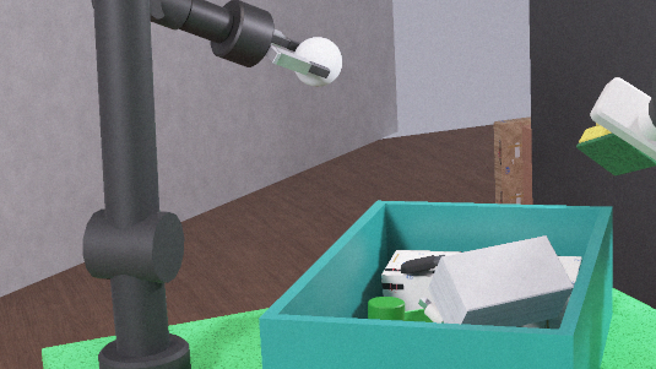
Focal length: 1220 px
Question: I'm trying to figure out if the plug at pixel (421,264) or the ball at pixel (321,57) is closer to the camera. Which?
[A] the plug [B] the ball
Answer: A

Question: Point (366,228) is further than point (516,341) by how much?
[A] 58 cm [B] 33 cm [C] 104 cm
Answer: B

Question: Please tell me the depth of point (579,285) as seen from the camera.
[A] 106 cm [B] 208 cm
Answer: A

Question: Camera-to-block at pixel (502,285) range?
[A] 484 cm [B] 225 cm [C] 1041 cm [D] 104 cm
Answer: D

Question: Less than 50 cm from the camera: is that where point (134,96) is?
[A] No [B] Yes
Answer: A

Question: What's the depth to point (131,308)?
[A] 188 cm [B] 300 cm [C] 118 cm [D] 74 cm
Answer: C

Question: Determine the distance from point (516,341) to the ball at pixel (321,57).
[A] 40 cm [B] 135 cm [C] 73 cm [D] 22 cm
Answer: C

